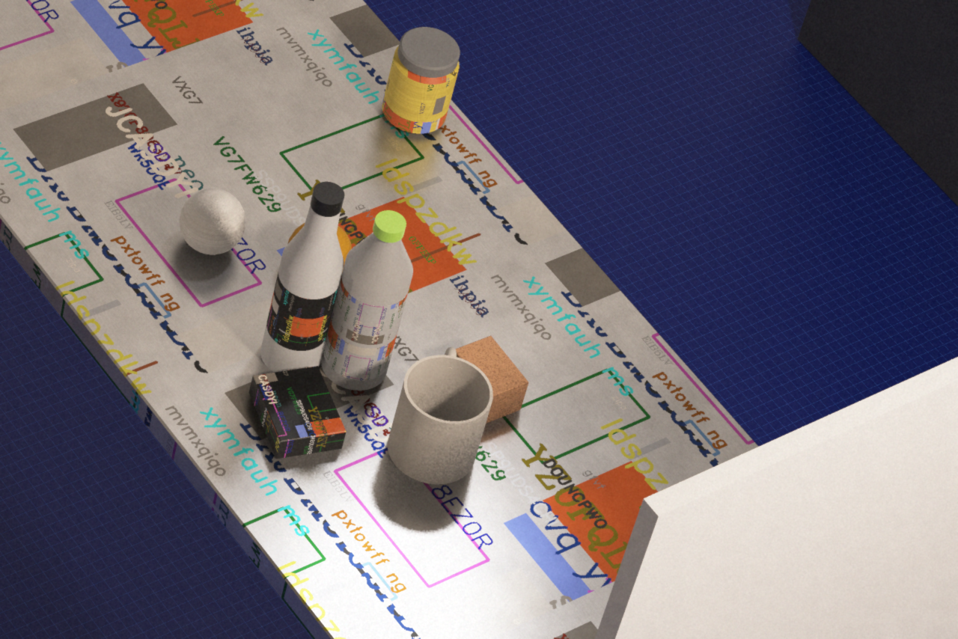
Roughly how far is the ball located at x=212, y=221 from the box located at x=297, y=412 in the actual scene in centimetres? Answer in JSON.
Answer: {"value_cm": 23}
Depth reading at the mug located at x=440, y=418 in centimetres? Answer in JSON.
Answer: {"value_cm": 386}
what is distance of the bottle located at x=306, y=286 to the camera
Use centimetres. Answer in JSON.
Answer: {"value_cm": 377}
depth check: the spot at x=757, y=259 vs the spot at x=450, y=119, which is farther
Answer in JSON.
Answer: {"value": "spot at x=757, y=259"}
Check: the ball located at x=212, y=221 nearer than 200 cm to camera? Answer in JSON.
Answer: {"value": false}
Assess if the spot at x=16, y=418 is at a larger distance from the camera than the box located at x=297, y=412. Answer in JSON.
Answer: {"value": true}
